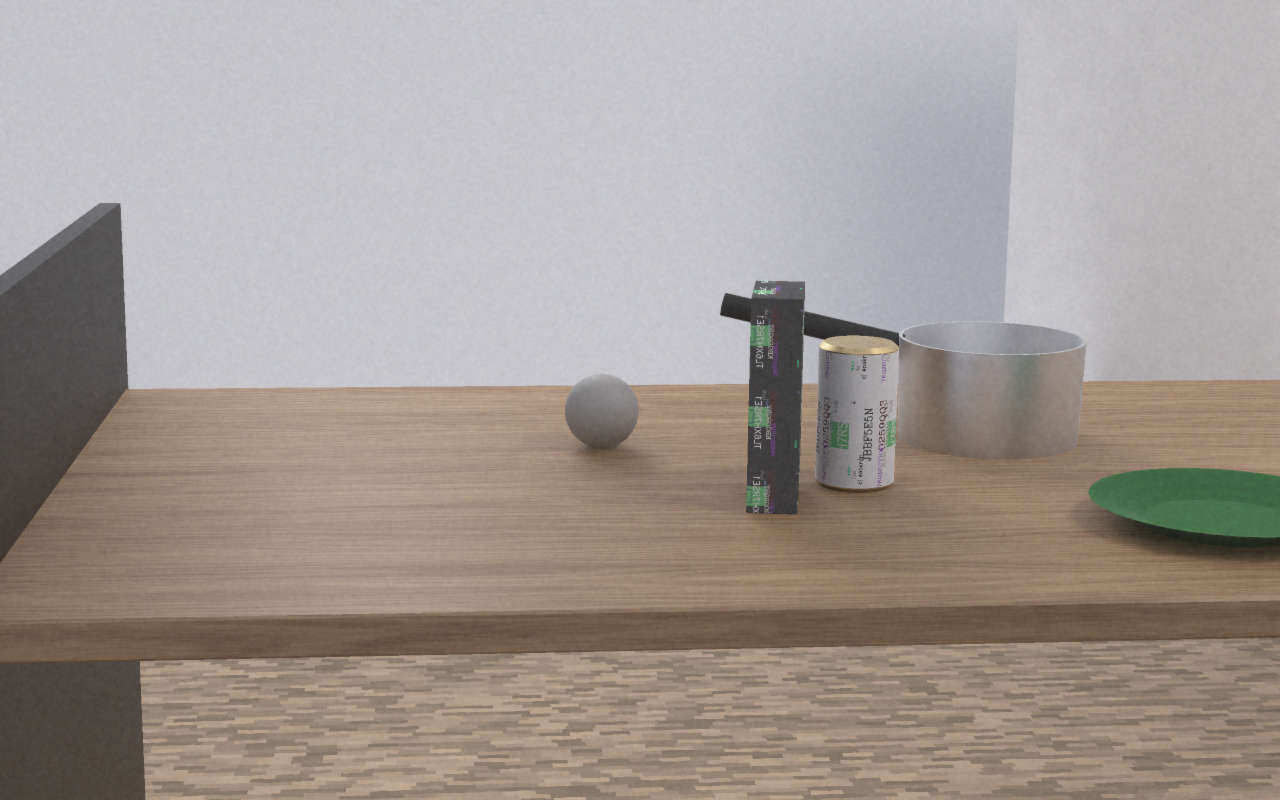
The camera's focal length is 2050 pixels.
[request] Please give distance of the box at (775, 397) from the pot at (975, 385).
A. 0.27 m B. 0.47 m
[reply] A.
[request] How far is the box at (775, 397) from where the picture was taken?
A. 0.78 m B. 0.18 m C. 0.37 m D. 1.61 m
[reply] D.
[request] Depth of the surface at (1056, 422) from the viewer?
A. 1.83 m B. 0.84 m
[reply] A.
[request] Distance of the surface at (1213, 488) from camera < 0.7 m?
A. Yes B. No
[reply] B.
[request] Work out whether the surface at (643, 387) or the ball at (601, 410) is the more distant one.
A. the ball at (601, 410) B. the surface at (643, 387)
[reply] B.
[request] i need the depth for the can at (856, 413)
A. 0.96 m B. 1.68 m
[reply] B.
[request] Can you tell how far the surface at (739, 478) is from the camera?
A. 1.74 m B. 0.52 m C. 0.95 m
[reply] A.
[request] How far away from the viewer does the surface at (142, 695) sit?
A. 5.81 m B. 3.74 m
[reply] B.
